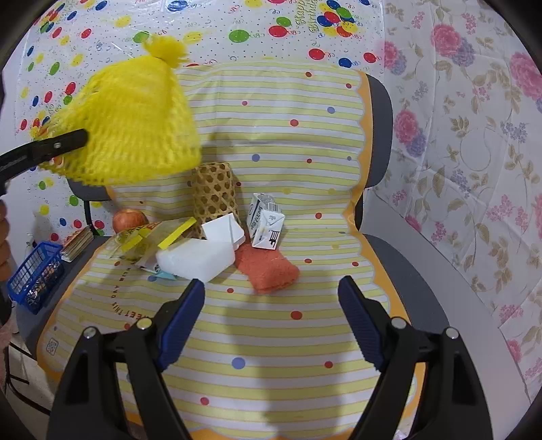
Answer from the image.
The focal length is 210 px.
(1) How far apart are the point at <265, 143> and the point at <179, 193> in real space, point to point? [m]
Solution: approximately 0.193m
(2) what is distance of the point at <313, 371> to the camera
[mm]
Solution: approximately 185mm
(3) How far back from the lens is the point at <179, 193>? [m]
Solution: approximately 0.384m
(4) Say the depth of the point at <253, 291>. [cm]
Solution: approximately 28.4cm
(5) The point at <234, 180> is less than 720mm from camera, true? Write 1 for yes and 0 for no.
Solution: 1
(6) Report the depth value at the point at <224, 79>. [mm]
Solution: approximately 309mm
